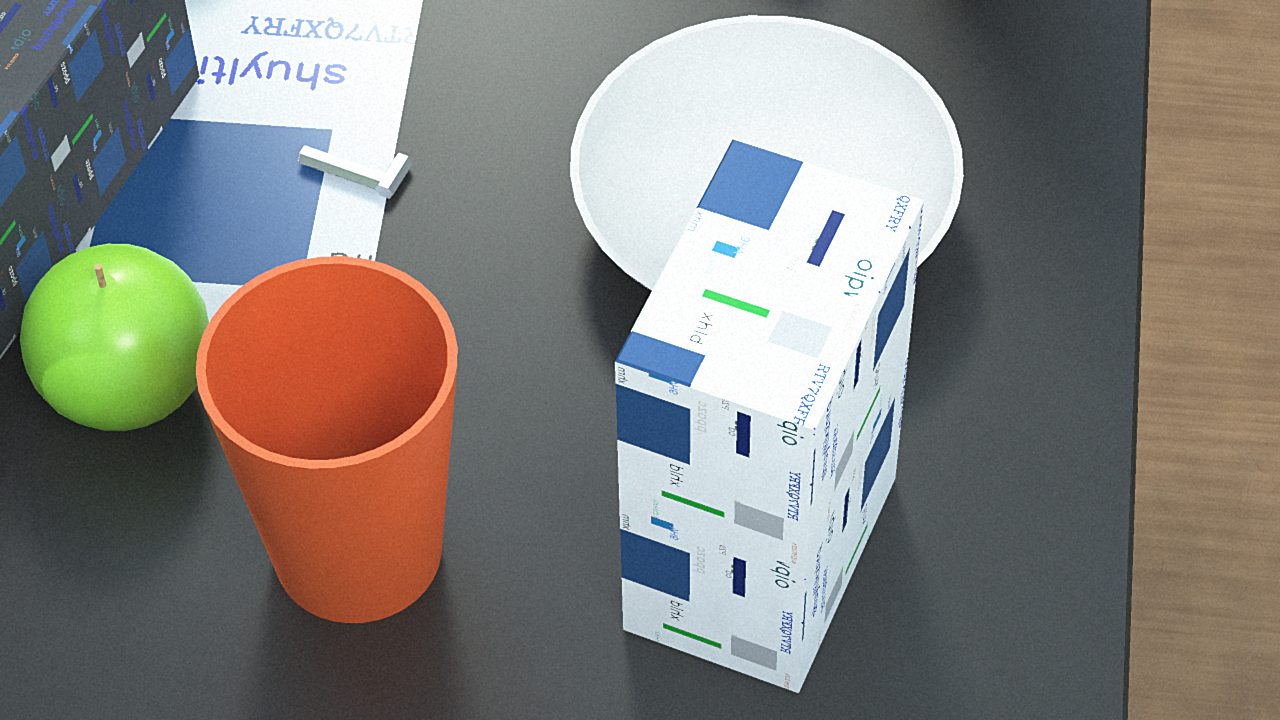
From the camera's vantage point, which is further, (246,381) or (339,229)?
(339,229)

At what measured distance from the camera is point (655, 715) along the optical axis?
0.99 metres

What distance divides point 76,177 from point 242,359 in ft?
0.50

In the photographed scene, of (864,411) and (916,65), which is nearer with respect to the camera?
(864,411)

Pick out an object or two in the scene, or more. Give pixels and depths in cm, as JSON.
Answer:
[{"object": "box", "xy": [763, 411], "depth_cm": 87.6}, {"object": "hex key", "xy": [358, 171], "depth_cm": 111.9}]

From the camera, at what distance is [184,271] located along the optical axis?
1.10m

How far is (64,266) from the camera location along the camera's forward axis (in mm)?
1033

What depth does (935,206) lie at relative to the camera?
108.8cm

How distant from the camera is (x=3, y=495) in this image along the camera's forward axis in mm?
1046

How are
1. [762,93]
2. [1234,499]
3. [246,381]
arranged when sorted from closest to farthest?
[246,381]
[762,93]
[1234,499]

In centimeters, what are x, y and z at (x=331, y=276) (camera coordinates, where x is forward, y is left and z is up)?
(96.6, 9.8, 2.7)

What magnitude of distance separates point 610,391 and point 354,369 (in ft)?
0.36

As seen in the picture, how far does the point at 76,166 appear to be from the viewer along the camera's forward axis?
1.08m

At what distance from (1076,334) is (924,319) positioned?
0.177ft

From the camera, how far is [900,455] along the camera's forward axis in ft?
3.45

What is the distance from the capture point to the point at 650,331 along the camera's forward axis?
2.926 ft

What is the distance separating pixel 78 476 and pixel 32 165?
10.9 cm

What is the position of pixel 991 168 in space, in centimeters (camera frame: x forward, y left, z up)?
(112.5, -13.0, 7.1)
